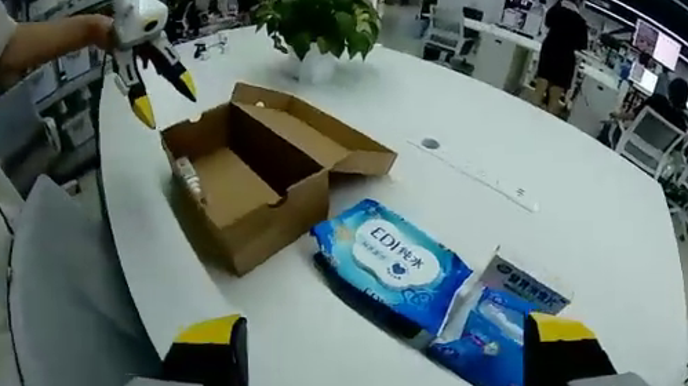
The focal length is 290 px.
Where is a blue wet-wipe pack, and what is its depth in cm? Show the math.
Position in the image: (374, 250)
Edge pixels: (325, 220), (453, 297)
Size in the image = √((453 - 325)² + (297 - 220)²) = 149 px
Physical size ≈ 17.4 cm
Distance = focal length · physical size / size in the image = 290 · 17.4 / 149 = 33.9 cm
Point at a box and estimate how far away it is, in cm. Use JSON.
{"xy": [264, 150], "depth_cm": 44.5}
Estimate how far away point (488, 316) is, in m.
0.260
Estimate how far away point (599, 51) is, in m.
4.010
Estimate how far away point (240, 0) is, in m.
4.634
